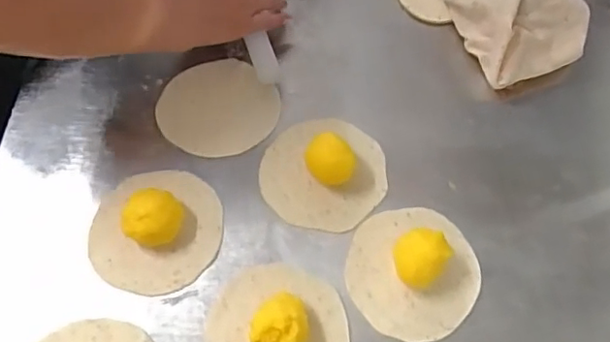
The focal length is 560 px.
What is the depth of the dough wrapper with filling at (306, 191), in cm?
57.4
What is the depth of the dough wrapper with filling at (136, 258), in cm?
53.8
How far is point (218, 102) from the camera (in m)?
0.619
